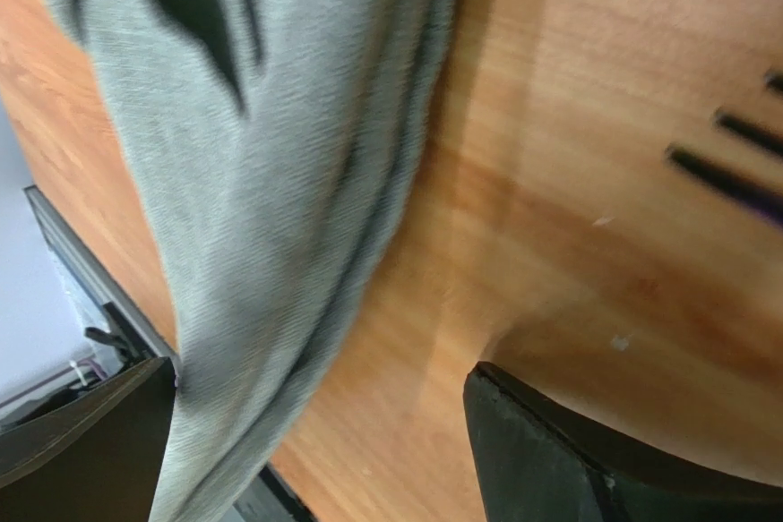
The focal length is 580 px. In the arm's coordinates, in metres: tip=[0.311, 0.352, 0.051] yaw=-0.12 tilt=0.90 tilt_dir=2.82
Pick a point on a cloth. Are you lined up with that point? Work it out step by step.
Cloth: at (259, 196)
Where the gripper would land if it went straight down: (413, 310)
Gap right in the image ≈ -0.017 m
Gap up in the image ≈ 0.044 m
Image right, in the arm's axes = (cos(yaw), sin(yaw)) = (cos(-0.12), sin(-0.12)) = (0.993, -0.120)
Image up, in the arm's axes = (-sin(yaw), cos(yaw)) = (0.120, 0.993)
Move = gap right × image right + gap up × image up = -0.017 × (0.993, -0.120) + 0.044 × (0.120, 0.993) = (-0.012, 0.046) m
Target = tip + move = (0.311, 0.352) + (-0.012, 0.046) = (0.299, 0.398) m
Length of the move = √((-0.012)² + 0.046²) = 0.048 m
Lined up (within 0.02 m)? 0.048 ≥ 0.02, so no
